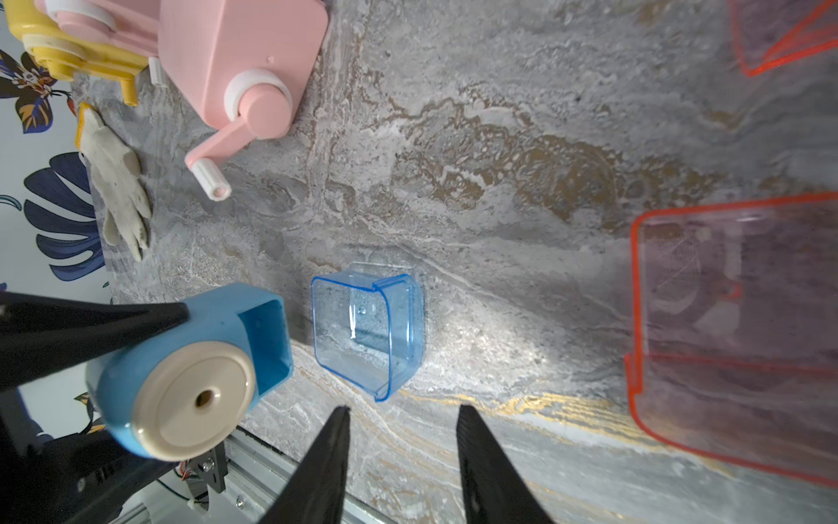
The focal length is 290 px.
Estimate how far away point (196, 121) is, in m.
0.261
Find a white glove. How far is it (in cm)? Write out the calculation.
Location: (111, 162)
Edge pixels: (95, 110), (138, 260)
Size in pixels = √((138 − 95)² + (260 − 110)²) = 156 px
Real size ≈ 20.0 cm
Depth = focal length × real size ÷ size in pixels = 290 × 20.0 ÷ 156 = 37.2 cm
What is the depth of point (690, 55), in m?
0.090
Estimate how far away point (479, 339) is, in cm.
14.1
